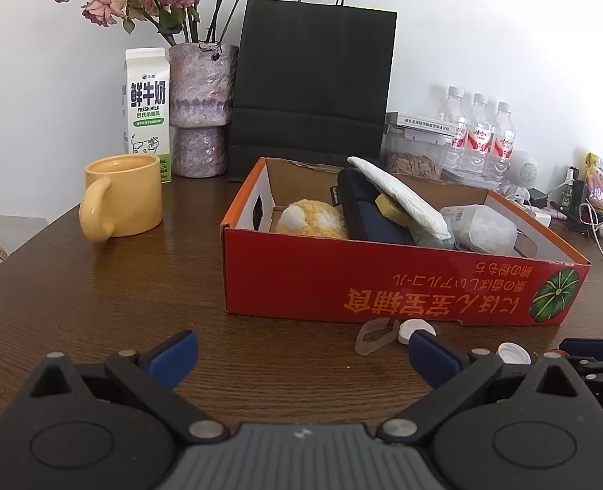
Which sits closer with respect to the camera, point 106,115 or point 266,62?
point 266,62

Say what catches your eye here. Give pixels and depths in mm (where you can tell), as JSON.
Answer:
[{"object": "small white cap", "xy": [406, 332]}, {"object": "yellow mug", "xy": [122, 203], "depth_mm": 319}, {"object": "yellow plush", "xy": [313, 218], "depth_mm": 267}]

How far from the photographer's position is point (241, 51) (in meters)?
0.474

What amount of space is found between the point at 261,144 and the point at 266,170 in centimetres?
15.8

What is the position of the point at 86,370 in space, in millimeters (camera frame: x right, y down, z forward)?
(-65, 37, 79)

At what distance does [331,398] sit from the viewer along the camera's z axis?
0.593 ft

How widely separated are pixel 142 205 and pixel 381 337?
28.4cm

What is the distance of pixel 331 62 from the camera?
1.579ft

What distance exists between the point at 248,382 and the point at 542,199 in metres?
0.772

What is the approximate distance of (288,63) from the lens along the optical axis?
48.5 centimetres

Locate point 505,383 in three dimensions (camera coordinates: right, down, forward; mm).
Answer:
(60, 40, 77)

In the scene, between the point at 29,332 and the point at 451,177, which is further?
the point at 451,177

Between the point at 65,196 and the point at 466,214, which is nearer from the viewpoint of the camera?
the point at 466,214

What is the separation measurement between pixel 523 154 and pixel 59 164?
43.25 inches

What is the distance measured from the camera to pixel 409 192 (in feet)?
0.918

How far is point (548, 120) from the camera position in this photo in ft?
1.962

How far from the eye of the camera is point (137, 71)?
0.420m

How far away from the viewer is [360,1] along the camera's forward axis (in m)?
0.516
